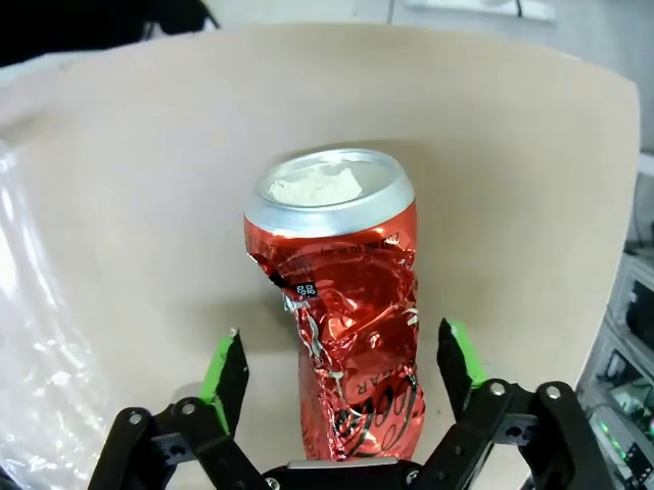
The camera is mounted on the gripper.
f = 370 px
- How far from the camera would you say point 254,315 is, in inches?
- 6.2in
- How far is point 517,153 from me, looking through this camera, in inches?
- 5.3in
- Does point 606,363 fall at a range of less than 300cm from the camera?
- Yep
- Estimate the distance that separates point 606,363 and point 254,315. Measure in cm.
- 151.9cm
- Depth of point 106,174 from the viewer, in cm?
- 13.1cm
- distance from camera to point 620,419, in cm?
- 92.5cm
